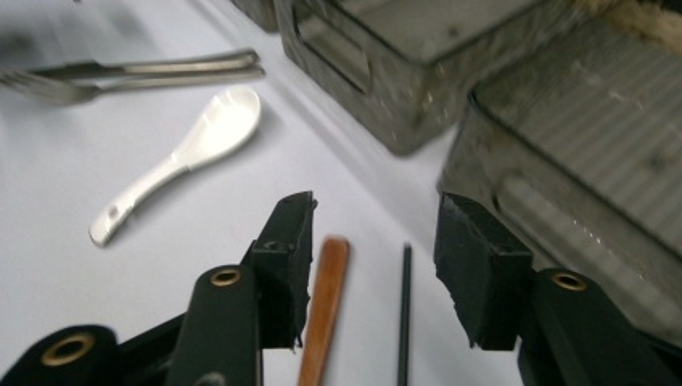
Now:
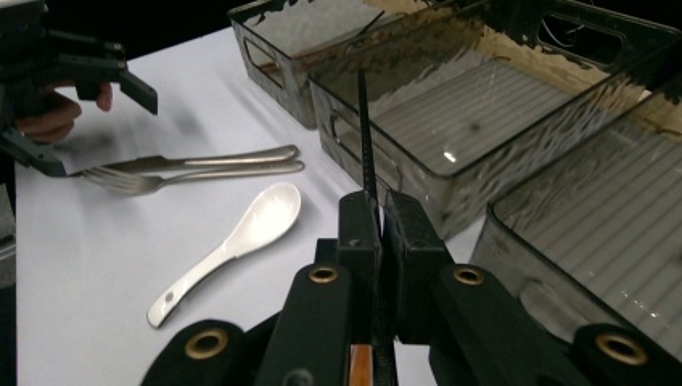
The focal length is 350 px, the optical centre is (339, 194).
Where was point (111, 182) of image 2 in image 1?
[36, 90]
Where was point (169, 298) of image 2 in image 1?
[114, 214]
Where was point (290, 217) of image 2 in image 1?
[249, 127]
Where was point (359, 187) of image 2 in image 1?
[325, 94]
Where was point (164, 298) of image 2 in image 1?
[108, 214]
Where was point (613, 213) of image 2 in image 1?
[591, 120]
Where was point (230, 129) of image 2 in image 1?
[178, 31]
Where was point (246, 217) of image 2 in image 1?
[199, 126]
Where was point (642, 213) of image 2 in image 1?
[620, 120]
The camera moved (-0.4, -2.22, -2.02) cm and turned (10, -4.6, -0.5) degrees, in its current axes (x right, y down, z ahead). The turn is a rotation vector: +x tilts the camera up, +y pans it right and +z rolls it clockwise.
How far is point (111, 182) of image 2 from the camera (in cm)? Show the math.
Same point in image 1: (36, 90)
Lens distortion: small
Without the rotation = (36, 90) rotated by (-10, 4.6, 0.5) degrees = (92, 156)
Shift in y = 156 - 182 = -26 px
Pixels from centre = 156 - 194 = -38 px
Depth = (focal length × move down - pixels from centre × move ahead) / shift = (350 × (-2.22) - (-38) × (-2.02)) / (-26) = (-777 - 76.76) / (-26) = -853.76 / (-26) = 32.8 cm
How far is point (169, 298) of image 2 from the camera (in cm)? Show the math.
Same point in image 1: (114, 214)
Lens distortion: small
Without the rotation = (114, 214) rotated by (-10, 4.6, 0.5) degrees = (147, 272)
Shift in y = 272 - 298 = -26 px
Pixels from centre = 272 - 194 = 78 px
Depth = (focal length × move down - pixels from centre × move ahead) / shift = (350 × (-2.22) - 78 × (-2.02)) / (-26) = (-777 - (-157.56)) / (-26) = -619.44 / (-26) = 23.8 cm
